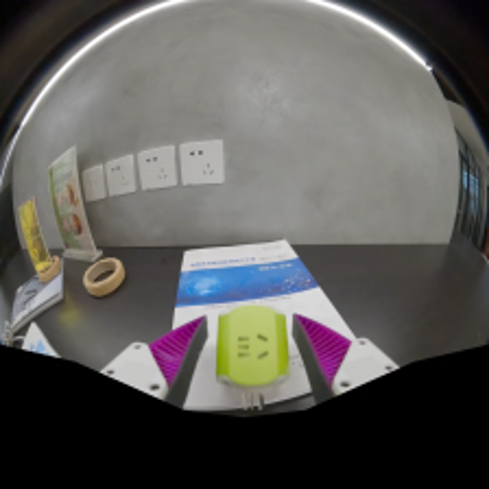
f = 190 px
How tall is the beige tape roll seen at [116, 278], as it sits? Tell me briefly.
The beige tape roll seen at [116, 278] stands 2.7 centimeters high.
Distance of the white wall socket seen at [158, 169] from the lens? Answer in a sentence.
The camera is separated from the white wall socket seen at [158, 169] by 35.0 centimeters.
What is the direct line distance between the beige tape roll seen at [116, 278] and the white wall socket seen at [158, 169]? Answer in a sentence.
Taking depth into account, the beige tape roll seen at [116, 278] and the white wall socket seen at [158, 169] are 23.6 centimeters apart.
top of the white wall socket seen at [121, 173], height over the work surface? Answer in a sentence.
Measured up from the work surface, the highest point of the white wall socket seen at [121, 173] is at 22.4 centimeters.
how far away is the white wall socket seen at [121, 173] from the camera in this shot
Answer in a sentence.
The photo places the white wall socket seen at [121, 173] at a depth of 34.9 centimeters.
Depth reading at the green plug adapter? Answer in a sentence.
The green plug adapter has a depth from the camera of 13.3 centimeters.
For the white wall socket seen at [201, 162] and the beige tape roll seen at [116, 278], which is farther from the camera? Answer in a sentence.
Of the white wall socket seen at [201, 162] and the beige tape roll seen at [116, 278], the more distant from the viewpoint is the white wall socket.
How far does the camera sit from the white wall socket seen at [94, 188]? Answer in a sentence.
The white wall socket seen at [94, 188] sits 36.1 centimeters from the camera.
